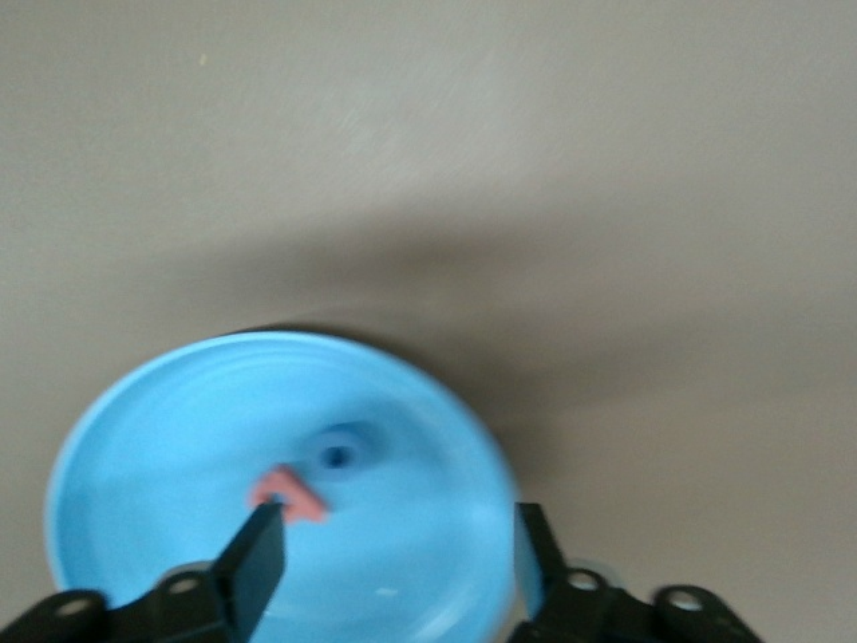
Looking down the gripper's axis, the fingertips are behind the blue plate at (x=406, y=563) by 2.9 inches.
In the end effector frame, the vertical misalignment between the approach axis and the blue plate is 2.2 inches down.
